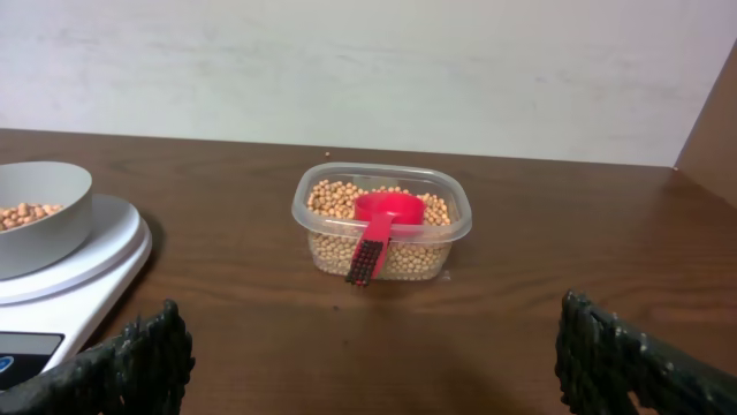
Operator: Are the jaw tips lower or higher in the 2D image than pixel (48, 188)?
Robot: Lower
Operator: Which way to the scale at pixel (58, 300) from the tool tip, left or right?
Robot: Left
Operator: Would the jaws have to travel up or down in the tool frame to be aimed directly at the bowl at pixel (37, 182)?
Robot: Down
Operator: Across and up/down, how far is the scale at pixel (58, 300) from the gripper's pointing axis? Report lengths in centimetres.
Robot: Left 23.3 centimetres, down 11.0 centimetres
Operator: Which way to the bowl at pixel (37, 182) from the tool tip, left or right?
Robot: Left
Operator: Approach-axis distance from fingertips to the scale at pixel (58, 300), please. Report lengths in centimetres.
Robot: 15.1 centimetres
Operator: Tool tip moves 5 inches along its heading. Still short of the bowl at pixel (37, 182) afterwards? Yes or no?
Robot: Yes
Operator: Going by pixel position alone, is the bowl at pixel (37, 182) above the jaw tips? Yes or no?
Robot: Yes
